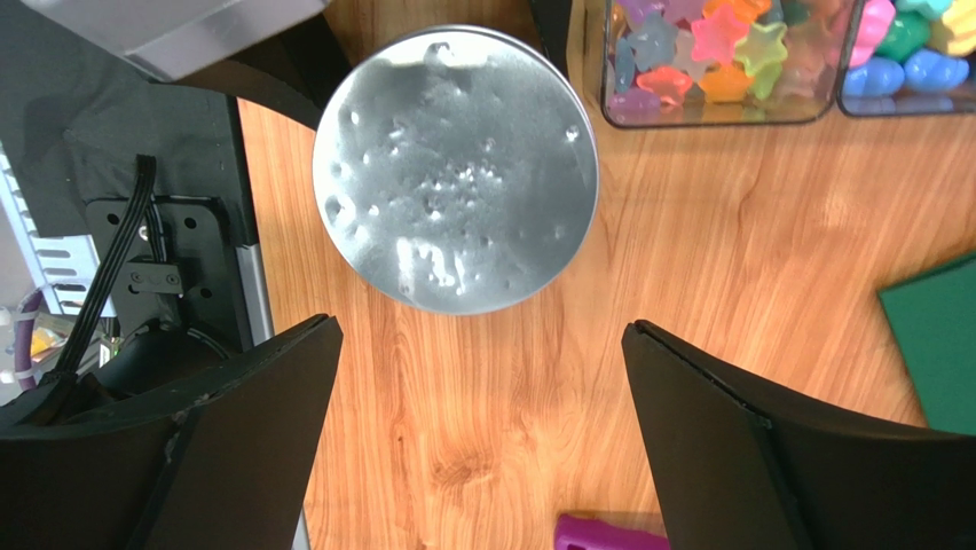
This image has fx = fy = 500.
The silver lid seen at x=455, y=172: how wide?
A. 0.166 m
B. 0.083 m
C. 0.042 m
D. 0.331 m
B
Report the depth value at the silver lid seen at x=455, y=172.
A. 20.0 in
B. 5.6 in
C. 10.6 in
B
